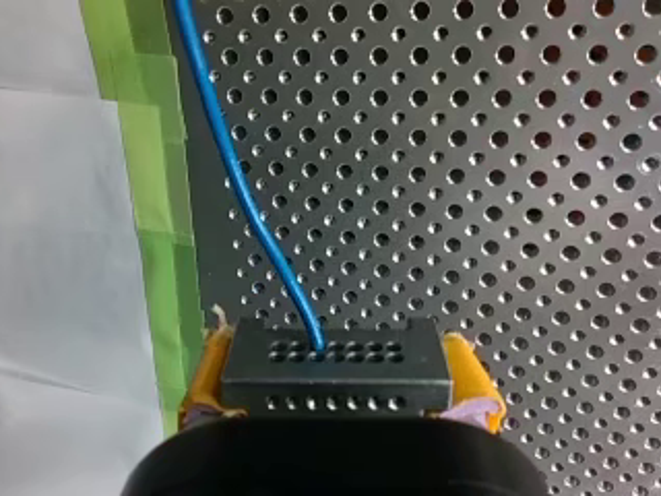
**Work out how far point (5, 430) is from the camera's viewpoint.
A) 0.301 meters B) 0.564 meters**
B

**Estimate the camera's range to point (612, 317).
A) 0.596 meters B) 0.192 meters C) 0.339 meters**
C

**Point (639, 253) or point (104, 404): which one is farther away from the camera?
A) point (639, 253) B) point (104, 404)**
B

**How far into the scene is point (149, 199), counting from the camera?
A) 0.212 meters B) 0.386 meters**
B

